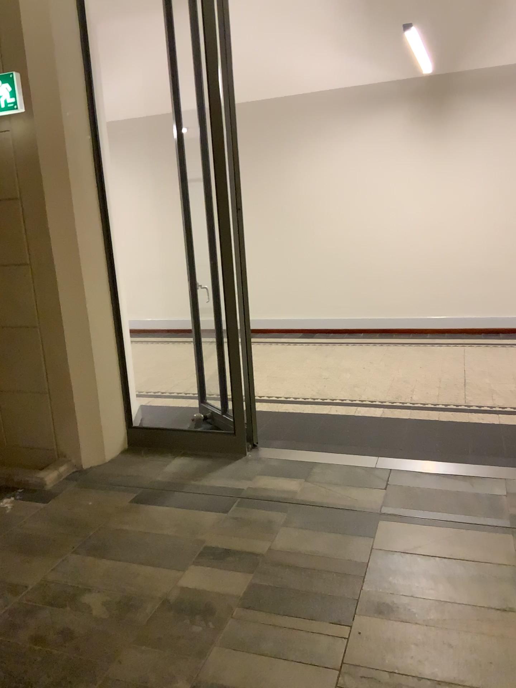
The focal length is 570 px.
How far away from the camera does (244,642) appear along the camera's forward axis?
2035 mm

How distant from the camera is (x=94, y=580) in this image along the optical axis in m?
2.46

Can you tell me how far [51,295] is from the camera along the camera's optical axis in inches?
136

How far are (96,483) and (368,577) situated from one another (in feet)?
5.81

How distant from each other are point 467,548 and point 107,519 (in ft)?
5.81

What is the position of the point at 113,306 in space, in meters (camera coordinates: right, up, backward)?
(-0.95, 0.20, -3.79)

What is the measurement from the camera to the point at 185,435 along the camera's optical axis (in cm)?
393

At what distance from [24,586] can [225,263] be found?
2.00 m

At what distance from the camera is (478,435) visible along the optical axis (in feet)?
12.3

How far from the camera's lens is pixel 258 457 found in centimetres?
368

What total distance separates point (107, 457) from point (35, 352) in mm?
824

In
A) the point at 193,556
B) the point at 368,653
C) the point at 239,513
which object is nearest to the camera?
the point at 368,653

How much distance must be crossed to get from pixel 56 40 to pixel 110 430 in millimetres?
2372

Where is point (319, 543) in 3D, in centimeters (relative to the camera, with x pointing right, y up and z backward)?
(29, -95, -263)

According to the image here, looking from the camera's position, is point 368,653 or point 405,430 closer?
point 368,653

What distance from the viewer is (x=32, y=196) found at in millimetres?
3422

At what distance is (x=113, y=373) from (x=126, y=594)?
1.70 meters

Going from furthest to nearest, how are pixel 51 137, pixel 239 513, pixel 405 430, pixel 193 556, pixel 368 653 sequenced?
pixel 405 430
pixel 51 137
pixel 239 513
pixel 193 556
pixel 368 653

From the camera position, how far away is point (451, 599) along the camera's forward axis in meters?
2.19

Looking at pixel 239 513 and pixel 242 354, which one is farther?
pixel 242 354

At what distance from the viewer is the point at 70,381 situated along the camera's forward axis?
140 inches

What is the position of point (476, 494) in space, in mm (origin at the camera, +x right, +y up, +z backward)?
(1136, -821, -2973)

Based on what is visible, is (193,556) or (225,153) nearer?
(193,556)
